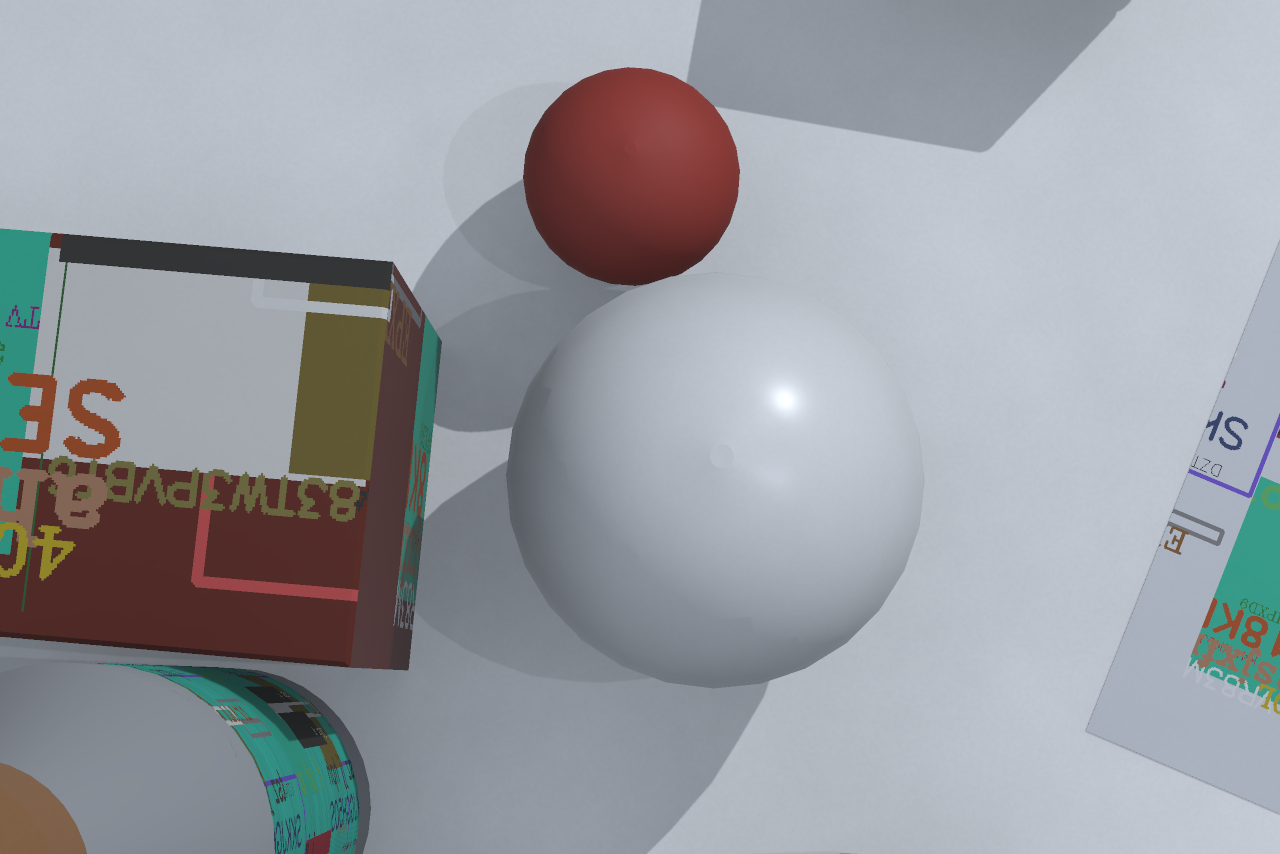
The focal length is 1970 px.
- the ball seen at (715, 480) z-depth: 30.4 centimeters
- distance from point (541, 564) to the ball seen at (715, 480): 3.7 centimeters
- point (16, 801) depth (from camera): 21.2 centimeters
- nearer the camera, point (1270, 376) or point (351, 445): Point (351, 445)
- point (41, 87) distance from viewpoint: 38.6 centimeters
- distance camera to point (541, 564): 32.4 centimeters
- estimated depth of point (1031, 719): 37.0 centimeters
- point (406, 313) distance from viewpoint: 32.6 centimeters
